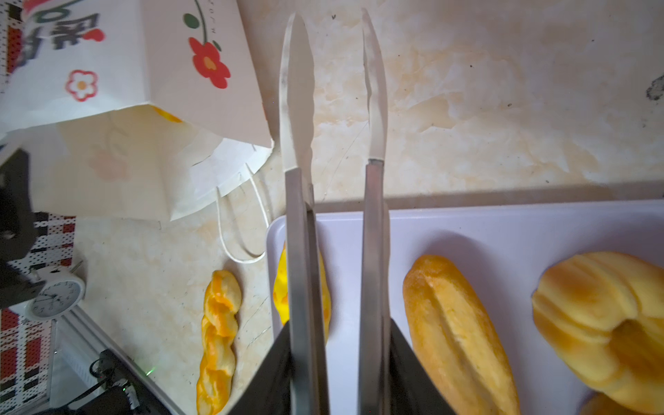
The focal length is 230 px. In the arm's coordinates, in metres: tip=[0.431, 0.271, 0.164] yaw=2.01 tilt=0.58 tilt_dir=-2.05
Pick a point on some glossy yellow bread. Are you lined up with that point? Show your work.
Glossy yellow bread: pixel (222, 300)
Going straight down, the gripper lands at: (333, 336)
Error right in the image ≈ -0.209 m
Error up in the image ≈ -0.068 m, after correcting for the viewing angle (in raw pixels, the point is above the landing spot)
Image right, in the arm's axes = (cos(yaw), sin(yaw)) = (cos(2.01), sin(2.01)) = (-0.425, 0.905)
Image up, in the arm's axes = (-sin(yaw), cos(yaw)) = (-0.905, -0.425)
Move = error right × image right + error up × image up = -0.209 × (-0.425, 0.905) + (-0.068) × (-0.905, -0.425) = (0.150, -0.160) m
New position = tip + move = (0.431, 0.271) + (0.150, -0.160) = (0.581, 0.111) m
Distance to move = √(0.150² + (-0.160)²) = 0.219 m
Lined up (within 0.02 m)? 0.219 ≥ 0.02, so no
